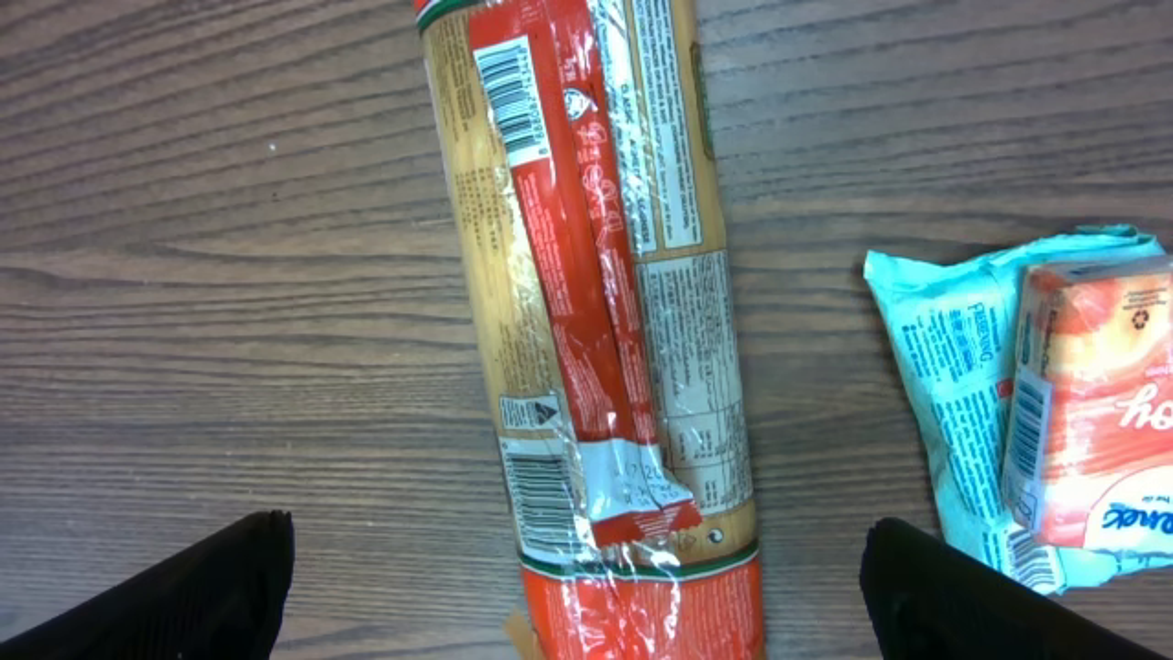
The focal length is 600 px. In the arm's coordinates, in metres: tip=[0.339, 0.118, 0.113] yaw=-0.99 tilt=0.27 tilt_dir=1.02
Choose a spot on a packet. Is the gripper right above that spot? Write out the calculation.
Packet: at (1089, 448)
Where the gripper would land: (614, 396)
Error right in the image ≈ 0.121 m
Error up in the image ≈ -0.005 m
Image right, in the arm's axes = (cos(yaw), sin(yaw)) = (cos(-0.99), sin(-0.99)) = (0.549, -0.836)
Image up, in the arm's axes = (-sin(yaw), cos(yaw)) = (0.836, 0.549)
Move = error right × image right + error up × image up = 0.121 × (0.549, -0.836) + (-0.005) × (0.836, 0.549) = (0.062, -0.104) m
Target = tip + move = (0.339, 0.118) + (0.062, -0.104) = (0.401, 0.014) m
Length of the move = √(0.062² + (-0.104)²) = 0.121 m
Lined up (within 0.02 m)? 0.121 ≥ 0.02, so no
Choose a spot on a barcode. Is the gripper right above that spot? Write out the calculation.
Barcode: at (503, 61)
Where the gripper would land: (614, 396)
Error right in the image ≈ -0.032 m
Error up in the image ≈ 0.093 m
Image right, in the arm's axes = (cos(yaw), sin(yaw)) = (cos(-0.99), sin(-0.99)) = (0.549, -0.836)
Image up, in the arm's axes = (-sin(yaw), cos(yaw)) = (0.836, 0.549)
Move = error right × image right + error up × image up = -0.032 × (0.549, -0.836) + 0.093 × (0.836, 0.549) = (0.060, 0.078) m
Target = tip + move = (0.339, 0.118) + (0.060, 0.078) = (0.399, 0.196) m
Length of the move = √(0.060² + 0.078²) = 0.098 m
Lined up (within 0.02 m)? 0.098 ≥ 0.02, so no
